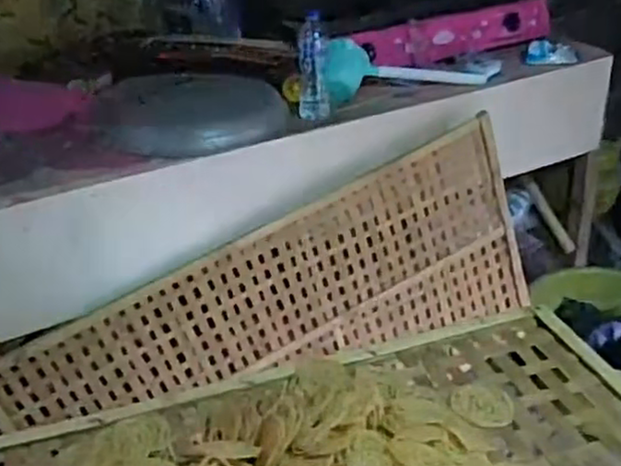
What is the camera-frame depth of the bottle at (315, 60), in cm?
152.7
